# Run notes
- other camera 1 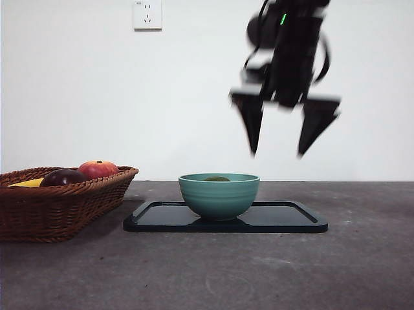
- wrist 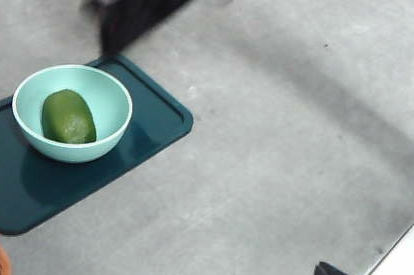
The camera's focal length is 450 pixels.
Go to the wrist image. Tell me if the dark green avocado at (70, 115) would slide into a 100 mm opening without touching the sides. yes
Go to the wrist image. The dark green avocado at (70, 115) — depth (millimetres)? about 468 mm
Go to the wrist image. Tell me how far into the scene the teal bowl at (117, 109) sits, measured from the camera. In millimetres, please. about 500 mm
